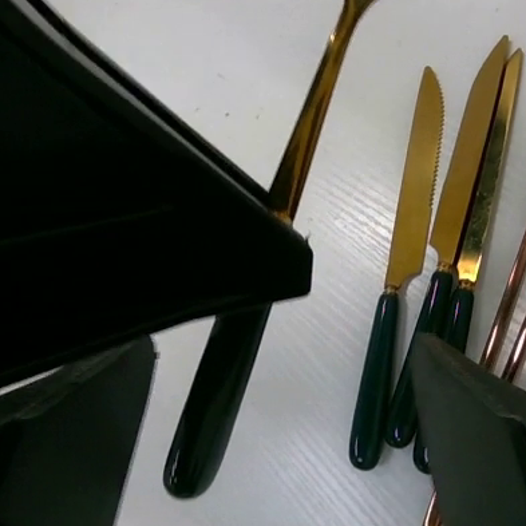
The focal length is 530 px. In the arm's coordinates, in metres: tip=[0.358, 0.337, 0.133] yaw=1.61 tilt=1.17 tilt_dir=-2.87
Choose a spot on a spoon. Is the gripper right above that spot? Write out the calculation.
Spoon: at (204, 428)
Where the gripper would land: (280, 344)
Error right in the picture ≈ -0.012 m
Error up in the picture ≈ -0.023 m
Picture right, in the arm's axes = (cos(yaw), sin(yaw)) = (cos(1.61), sin(1.61)) = (-0.039, 0.999)
Picture up, in the arm's axes = (-sin(yaw), cos(yaw)) = (-0.999, -0.039)
Move = error right × picture right + error up × picture up = -0.012 × (-0.039, 0.999) + (-0.023) × (-0.999, -0.039) = (0.023, -0.011) m
New position = tip + move = (0.358, 0.337) + (0.023, -0.011) = (0.381, 0.326) m
Length of the move = √(0.023² + (-0.011)²) = 0.025 m
Lined up (within 0.02 m)? 0.025 ≥ 0.02, so no
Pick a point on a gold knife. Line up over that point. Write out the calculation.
Gold knife: at (412, 220)
Where the gripper would land: (280, 344)
Error right in the picture ≈ 0.007 m
Error up in the picture ≈ 0.070 m
Picture right, in the arm's axes = (cos(yaw), sin(yaw)) = (cos(1.61), sin(1.61)) = (-0.039, 0.999)
Picture up, in the arm's axes = (-sin(yaw), cos(yaw)) = (-0.999, -0.039)
Move = error right × picture right + error up × picture up = 0.007 × (-0.039, 0.999) + 0.070 × (-0.999, -0.039) = (-0.070, 0.004) m
New position = tip + move = (0.358, 0.337) + (-0.070, 0.004) = (0.288, 0.341) m
Length of the move = √((-0.070)² + 0.004²) = 0.070 m
Lined up to begin with (within 0.02 m)? 0.070 ≥ 0.02, so no
